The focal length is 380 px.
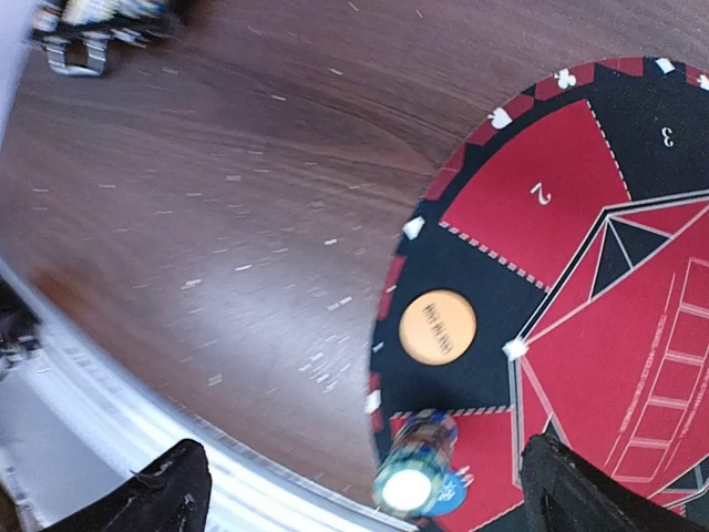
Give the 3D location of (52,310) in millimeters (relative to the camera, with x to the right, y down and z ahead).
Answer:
(-363, 56, 341)

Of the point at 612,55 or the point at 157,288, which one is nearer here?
the point at 612,55

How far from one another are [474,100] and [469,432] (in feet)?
0.770

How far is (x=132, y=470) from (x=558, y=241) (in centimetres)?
47.7

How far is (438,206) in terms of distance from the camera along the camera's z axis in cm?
24.2

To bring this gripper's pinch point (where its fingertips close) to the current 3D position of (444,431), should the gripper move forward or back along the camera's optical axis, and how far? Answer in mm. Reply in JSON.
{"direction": "forward", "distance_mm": 139}

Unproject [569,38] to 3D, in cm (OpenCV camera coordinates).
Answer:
(15.4, -16.5, 21.1)

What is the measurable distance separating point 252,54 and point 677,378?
0.423m

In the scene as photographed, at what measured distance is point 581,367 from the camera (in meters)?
0.227

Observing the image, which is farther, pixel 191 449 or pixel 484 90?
pixel 484 90

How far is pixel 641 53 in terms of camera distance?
0.650 feet

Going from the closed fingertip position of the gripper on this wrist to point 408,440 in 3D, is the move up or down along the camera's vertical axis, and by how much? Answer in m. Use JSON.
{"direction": "down", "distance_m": 0.055}

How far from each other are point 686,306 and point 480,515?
0.757ft

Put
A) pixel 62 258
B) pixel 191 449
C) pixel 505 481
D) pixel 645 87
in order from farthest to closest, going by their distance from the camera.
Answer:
pixel 62 258
pixel 505 481
pixel 645 87
pixel 191 449

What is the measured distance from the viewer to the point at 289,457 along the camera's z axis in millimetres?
284

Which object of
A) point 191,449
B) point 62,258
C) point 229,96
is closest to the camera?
point 191,449

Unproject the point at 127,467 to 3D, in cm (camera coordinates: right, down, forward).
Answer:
(-26.6, 23.4, 33.3)

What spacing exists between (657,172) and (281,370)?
317 millimetres

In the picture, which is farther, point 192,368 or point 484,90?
point 192,368

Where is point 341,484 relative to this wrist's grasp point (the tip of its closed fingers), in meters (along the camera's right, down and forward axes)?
(-0.016, 0.129, 0.184)

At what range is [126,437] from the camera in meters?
0.327

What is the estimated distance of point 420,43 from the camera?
23.6 cm

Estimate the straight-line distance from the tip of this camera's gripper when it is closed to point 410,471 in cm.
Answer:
12.2

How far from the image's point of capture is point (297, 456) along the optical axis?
0.282 metres

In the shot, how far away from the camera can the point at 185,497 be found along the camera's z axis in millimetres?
78

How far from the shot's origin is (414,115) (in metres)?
0.242

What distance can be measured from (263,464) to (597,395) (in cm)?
27.8
